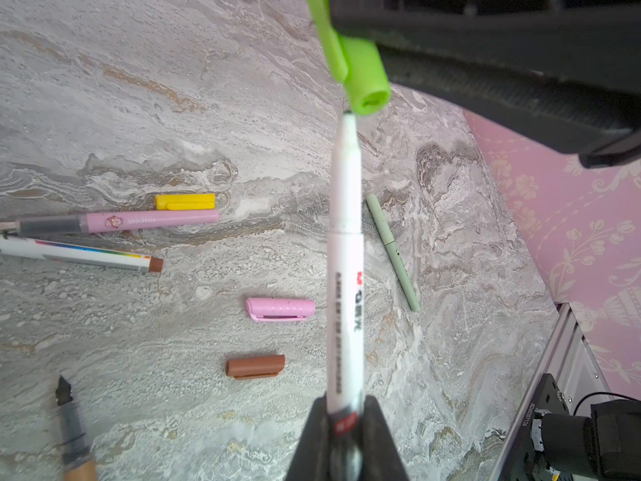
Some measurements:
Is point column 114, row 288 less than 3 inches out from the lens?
nope
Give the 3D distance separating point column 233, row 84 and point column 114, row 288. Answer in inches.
8.0
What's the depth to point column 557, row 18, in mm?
51
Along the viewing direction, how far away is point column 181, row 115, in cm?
26.4
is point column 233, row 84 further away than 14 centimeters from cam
yep
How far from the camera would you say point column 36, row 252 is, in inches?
7.3
